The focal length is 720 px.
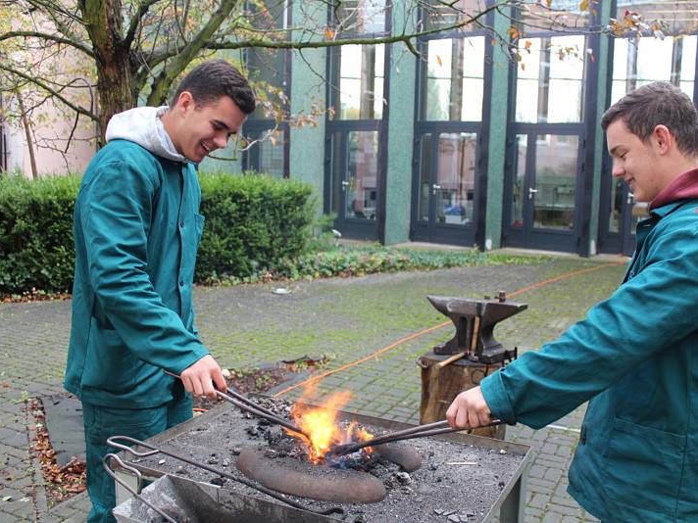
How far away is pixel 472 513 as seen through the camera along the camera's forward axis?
240 centimetres

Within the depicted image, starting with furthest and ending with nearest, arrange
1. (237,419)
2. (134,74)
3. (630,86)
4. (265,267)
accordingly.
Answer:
(630,86) → (265,267) → (134,74) → (237,419)

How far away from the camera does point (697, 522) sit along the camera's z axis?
2.13 metres

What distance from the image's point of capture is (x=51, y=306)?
9792mm

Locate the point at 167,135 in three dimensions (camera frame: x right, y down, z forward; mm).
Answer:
(-716, -496, 2838)

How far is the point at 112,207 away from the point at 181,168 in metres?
0.45

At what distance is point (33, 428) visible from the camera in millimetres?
5349

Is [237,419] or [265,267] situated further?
[265,267]

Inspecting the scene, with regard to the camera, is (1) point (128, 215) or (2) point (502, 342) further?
(2) point (502, 342)

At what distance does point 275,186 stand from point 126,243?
34.2 ft

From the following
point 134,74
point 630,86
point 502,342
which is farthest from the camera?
point 630,86

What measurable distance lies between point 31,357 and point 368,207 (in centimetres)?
1186

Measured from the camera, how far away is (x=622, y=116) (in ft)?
7.34

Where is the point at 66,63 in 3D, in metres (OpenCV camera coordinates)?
(-5.03, -3.54, 12.87)

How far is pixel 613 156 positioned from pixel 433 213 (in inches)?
615

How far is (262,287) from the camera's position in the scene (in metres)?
11.8

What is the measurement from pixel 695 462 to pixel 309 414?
60.3 inches

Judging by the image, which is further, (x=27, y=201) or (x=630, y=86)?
(x=630, y=86)

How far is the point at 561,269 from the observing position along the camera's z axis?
14264mm

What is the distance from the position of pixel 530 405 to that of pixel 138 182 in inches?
62.9

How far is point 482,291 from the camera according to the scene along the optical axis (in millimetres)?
11741

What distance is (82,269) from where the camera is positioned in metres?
2.78

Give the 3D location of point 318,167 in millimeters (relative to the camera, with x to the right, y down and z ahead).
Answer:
(-801, -2433, 18633)
